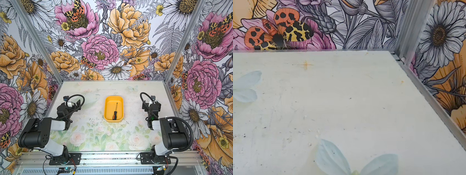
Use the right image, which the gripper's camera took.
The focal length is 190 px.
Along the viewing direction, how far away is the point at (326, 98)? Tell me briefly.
Approximately 0.307 metres.
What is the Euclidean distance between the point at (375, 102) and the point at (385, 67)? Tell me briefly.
About 0.109 metres.
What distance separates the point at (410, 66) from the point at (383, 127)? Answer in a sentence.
I'd say 0.272 metres.
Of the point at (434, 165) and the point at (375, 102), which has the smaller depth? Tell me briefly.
Going with the point at (434, 165).
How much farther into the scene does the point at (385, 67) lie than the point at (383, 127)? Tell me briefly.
About 0.122 metres further away.
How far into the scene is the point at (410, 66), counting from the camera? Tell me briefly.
0.507 metres from the camera.
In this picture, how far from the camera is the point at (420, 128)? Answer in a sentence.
I'd estimate 0.290 metres.
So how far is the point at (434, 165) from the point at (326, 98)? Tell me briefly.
approx 0.175 metres
